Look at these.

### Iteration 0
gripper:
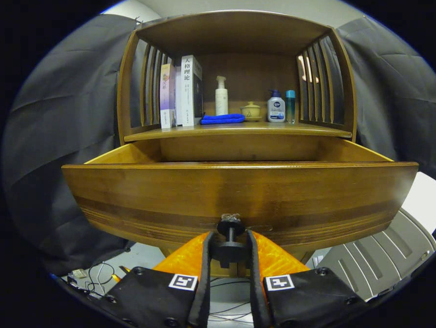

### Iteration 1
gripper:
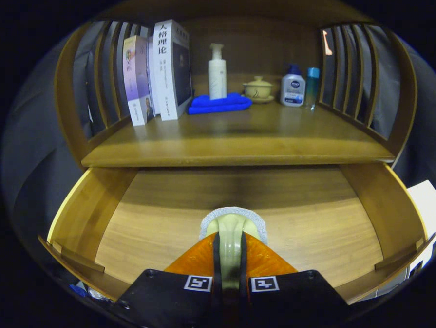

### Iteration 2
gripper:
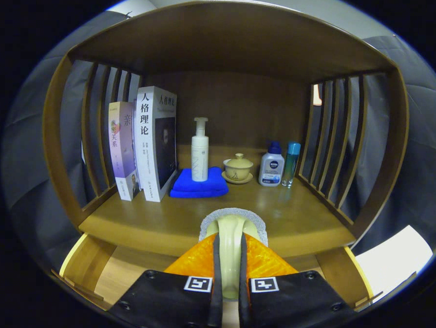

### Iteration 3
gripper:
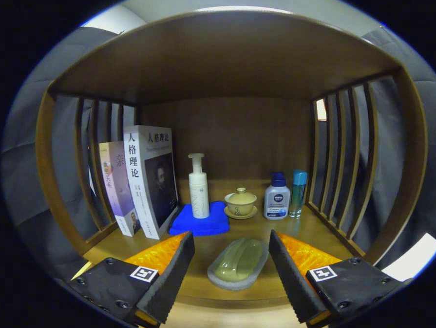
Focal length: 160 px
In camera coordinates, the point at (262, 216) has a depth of 385 millimetres.
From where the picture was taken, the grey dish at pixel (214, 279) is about 171 millimetres away.
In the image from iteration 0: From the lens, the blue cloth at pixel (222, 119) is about 475 millimetres away.
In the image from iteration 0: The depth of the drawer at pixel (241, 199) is 142 millimetres.
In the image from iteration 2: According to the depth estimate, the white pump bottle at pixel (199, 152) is 384 millimetres from the camera.
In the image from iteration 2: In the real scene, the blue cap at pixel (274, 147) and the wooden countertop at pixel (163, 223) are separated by 322 millimetres, point to point.
